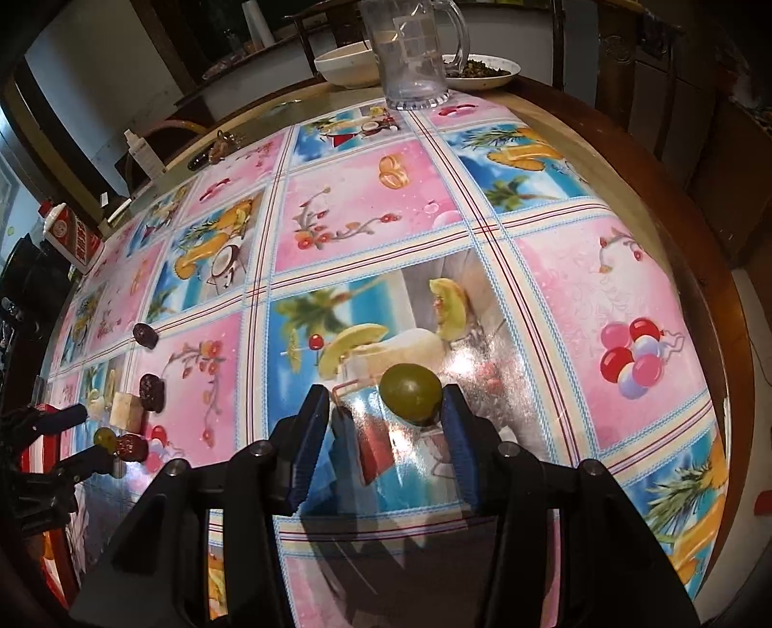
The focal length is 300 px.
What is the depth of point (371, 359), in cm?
14.2
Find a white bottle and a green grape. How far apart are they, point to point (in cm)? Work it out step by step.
White bottle: at (154, 171), depth: about 45.5 cm
Green grape: at (411, 391), depth: about 11.5 cm
Gap across the image: about 63.4 cm
Depth gap = 45.5 - 11.5 = 34.0 cm
Straight-line distance = sqrt(gap across the image^2 + depth gap^2) = sqrt(63.4^2 + 34.0^2) = 71.9 cm
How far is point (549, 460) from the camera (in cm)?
9.9
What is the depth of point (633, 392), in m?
0.10
